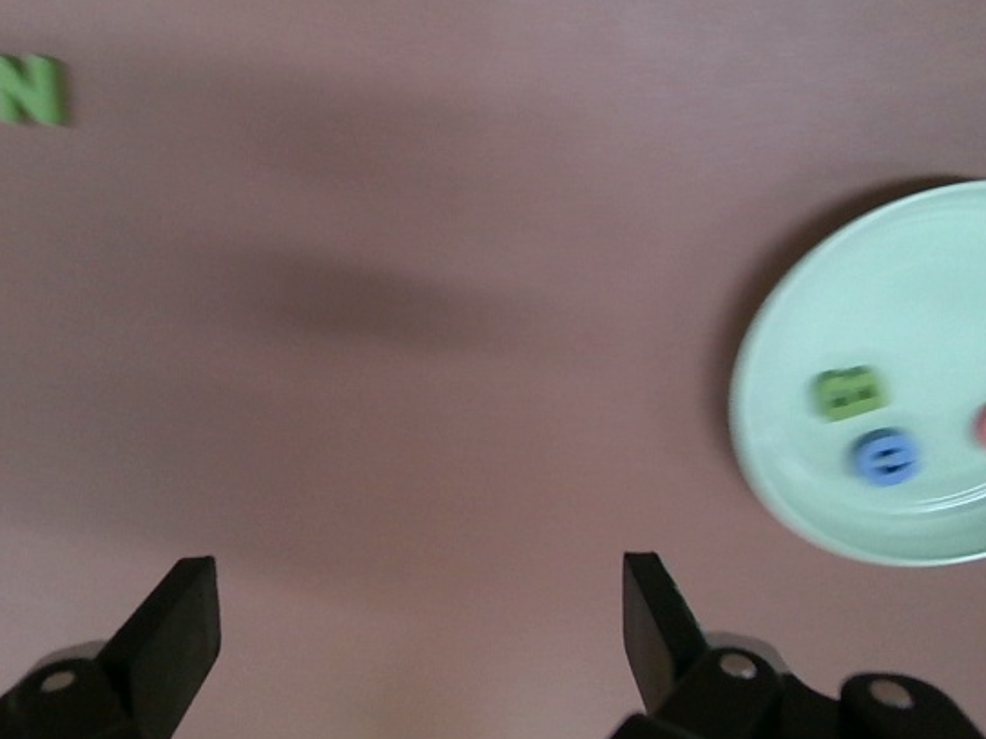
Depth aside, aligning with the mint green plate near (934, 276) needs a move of 237 mm right and 57 mm up.
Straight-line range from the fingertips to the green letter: 279 mm.
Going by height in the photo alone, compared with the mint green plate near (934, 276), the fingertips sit lower.
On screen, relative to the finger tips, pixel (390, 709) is lower.
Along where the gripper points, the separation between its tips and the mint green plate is 176 mm.
